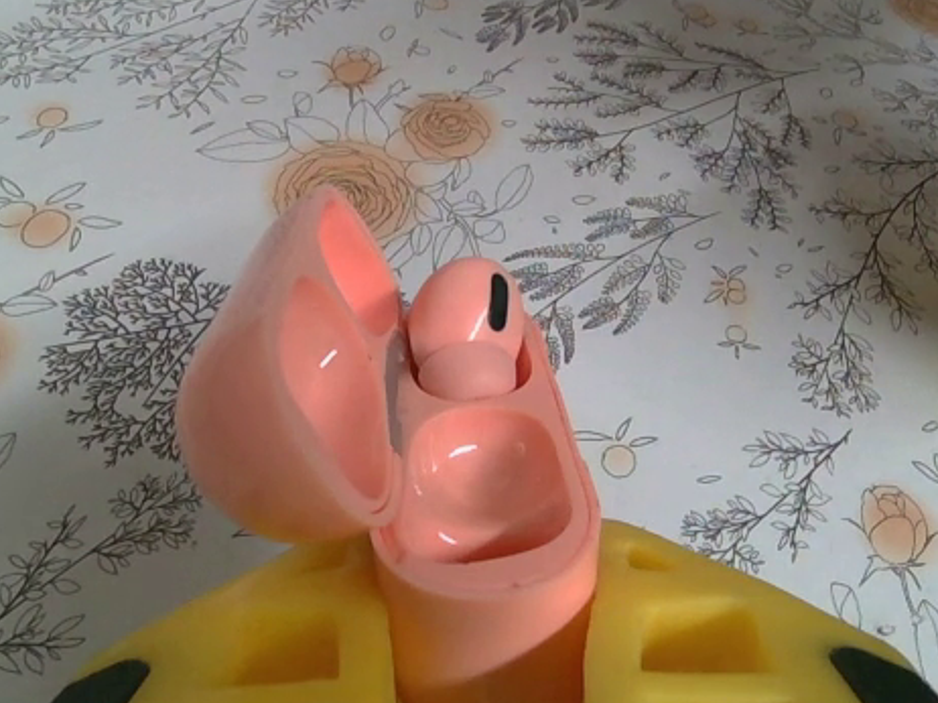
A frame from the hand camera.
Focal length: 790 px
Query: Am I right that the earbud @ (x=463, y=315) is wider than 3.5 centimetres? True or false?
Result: False.
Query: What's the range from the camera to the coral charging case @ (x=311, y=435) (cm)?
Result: The depth is 6 centimetres.
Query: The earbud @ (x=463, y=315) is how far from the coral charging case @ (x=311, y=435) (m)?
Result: Somewhere around 0.04 metres.
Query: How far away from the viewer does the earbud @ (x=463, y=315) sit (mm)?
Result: About 94 millimetres.
